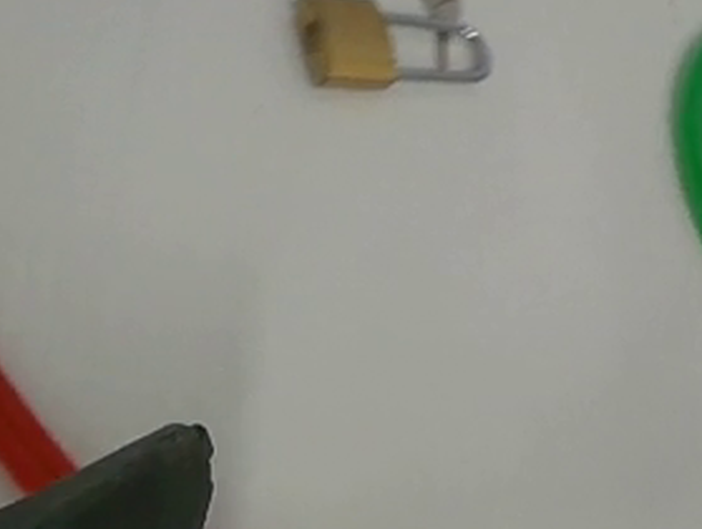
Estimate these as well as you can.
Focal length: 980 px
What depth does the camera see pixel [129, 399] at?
Approx. 10.3 inches

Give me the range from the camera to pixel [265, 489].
Approx. 10.6 inches

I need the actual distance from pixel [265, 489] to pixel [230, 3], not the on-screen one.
Approx. 5.9 inches

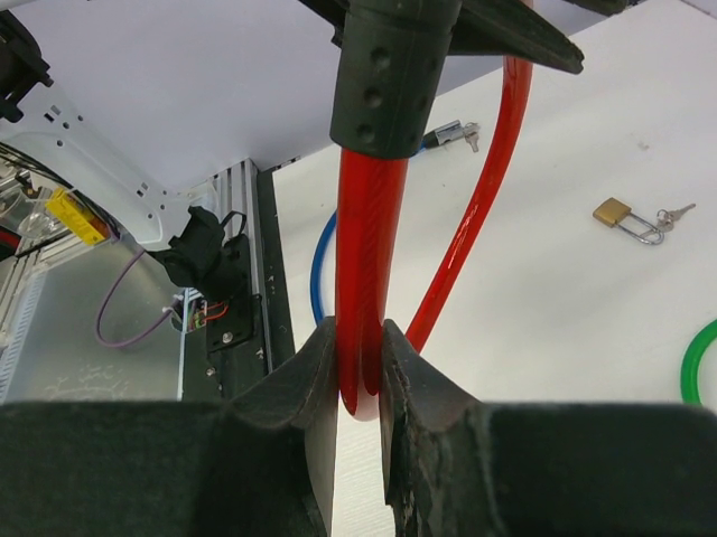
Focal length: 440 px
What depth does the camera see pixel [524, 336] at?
Approx. 18.0 inches

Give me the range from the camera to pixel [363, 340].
Approx. 4.7 inches

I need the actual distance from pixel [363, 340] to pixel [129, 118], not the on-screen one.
Approx. 30.8 inches

